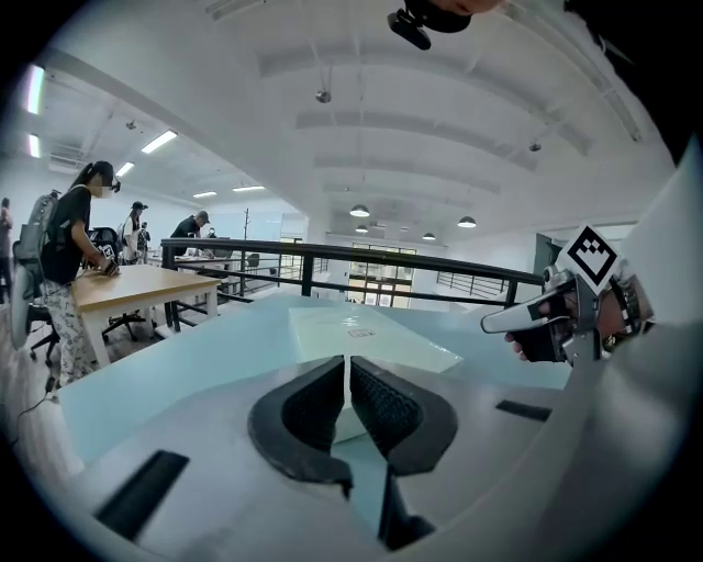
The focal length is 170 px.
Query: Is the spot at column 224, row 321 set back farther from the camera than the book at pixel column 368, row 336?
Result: Yes.
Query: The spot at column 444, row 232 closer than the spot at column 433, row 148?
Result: No.
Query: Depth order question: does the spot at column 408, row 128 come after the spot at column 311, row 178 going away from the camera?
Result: No.
